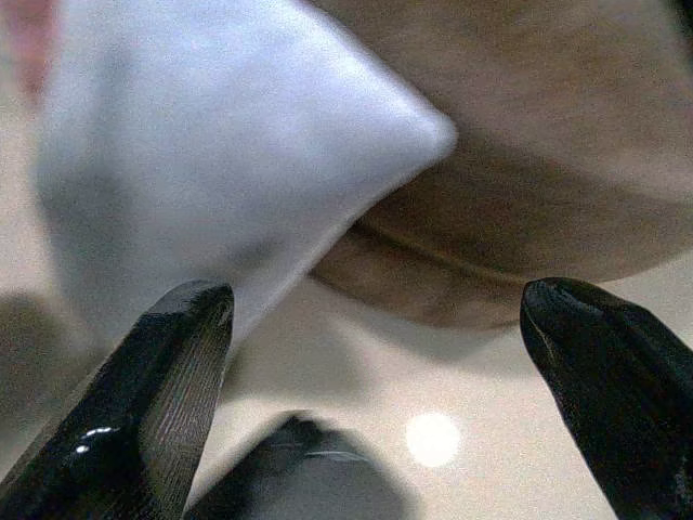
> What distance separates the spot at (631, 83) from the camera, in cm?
29.1 cm
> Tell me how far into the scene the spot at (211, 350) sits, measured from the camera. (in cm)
8.5 cm
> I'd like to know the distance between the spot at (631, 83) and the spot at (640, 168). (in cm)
5.7 cm
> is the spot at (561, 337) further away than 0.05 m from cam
Yes
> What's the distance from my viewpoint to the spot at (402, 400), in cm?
54.4 cm
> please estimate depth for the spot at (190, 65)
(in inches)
9.1 in
